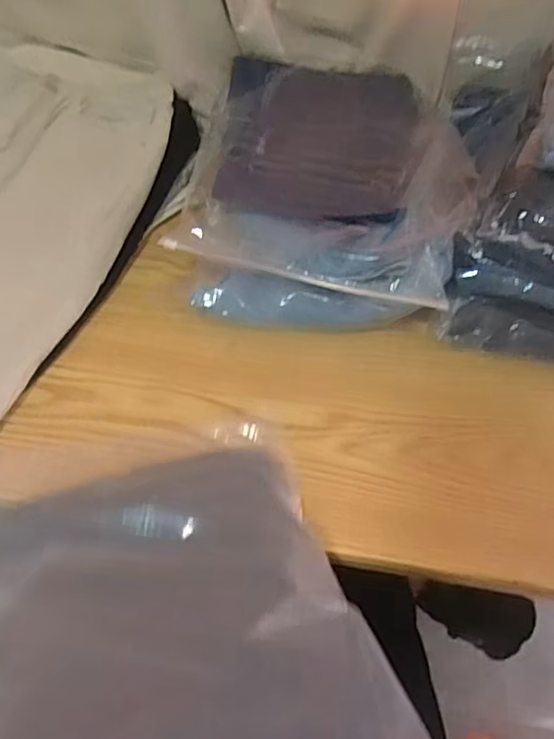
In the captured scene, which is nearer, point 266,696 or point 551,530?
point 266,696

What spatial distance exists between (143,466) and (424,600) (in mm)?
343

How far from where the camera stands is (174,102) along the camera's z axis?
757mm

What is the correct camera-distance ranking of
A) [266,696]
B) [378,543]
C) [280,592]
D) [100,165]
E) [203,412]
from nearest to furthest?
[266,696] → [280,592] → [378,543] → [203,412] → [100,165]

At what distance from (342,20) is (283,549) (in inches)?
25.99

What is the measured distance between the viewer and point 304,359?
1.864 feet

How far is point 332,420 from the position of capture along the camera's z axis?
0.532m

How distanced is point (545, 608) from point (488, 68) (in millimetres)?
944

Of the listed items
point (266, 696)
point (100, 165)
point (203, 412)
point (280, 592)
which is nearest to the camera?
point (266, 696)

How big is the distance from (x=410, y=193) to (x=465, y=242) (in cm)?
7.3

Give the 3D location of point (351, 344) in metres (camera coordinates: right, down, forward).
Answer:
(0.072, -0.024, 0.575)

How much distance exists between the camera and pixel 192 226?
0.561 metres

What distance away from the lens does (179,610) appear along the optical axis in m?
0.336

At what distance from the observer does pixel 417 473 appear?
504mm

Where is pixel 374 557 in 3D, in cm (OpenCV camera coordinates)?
(7.6, 14.7, 46.5)

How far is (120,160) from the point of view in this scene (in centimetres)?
70.7

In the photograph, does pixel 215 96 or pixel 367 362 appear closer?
pixel 367 362

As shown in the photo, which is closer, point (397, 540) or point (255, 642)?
point (255, 642)

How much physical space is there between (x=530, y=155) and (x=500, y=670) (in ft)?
3.256

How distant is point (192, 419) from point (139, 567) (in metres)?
0.185

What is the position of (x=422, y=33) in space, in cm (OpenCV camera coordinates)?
(17.0, -39.3, 69.6)

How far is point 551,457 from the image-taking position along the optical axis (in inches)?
20.54

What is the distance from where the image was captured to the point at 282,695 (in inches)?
11.83
